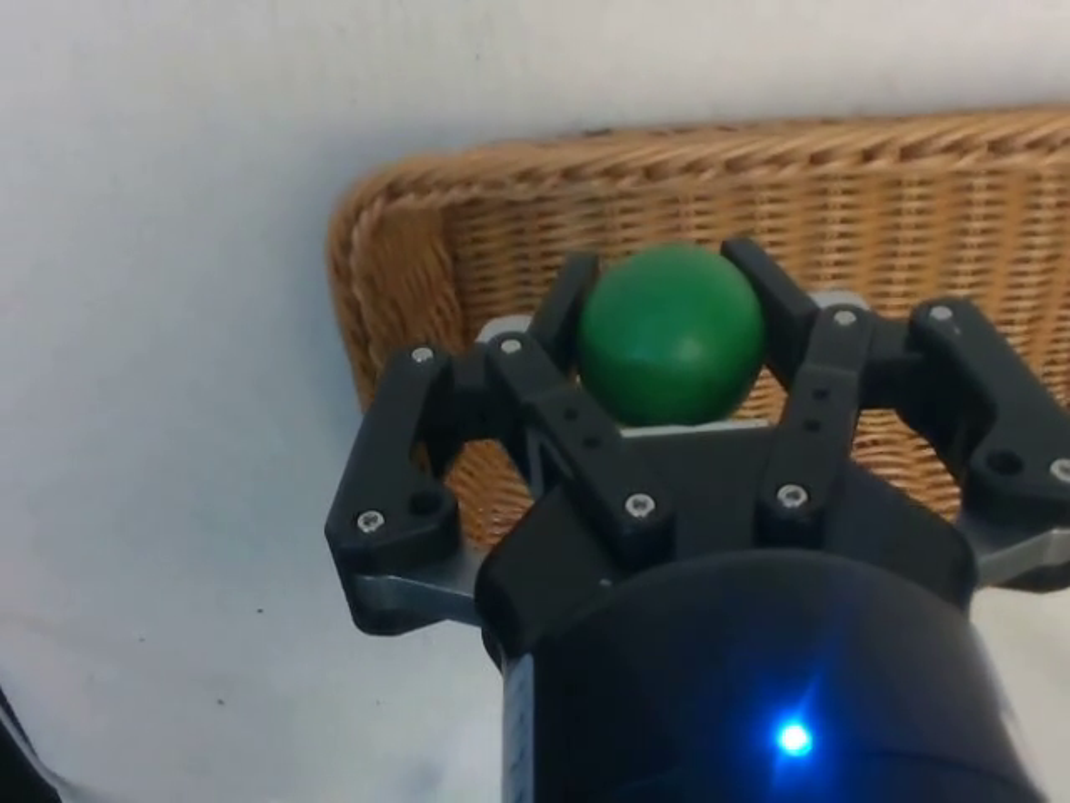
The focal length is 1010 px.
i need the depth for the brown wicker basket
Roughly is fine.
About 358mm.
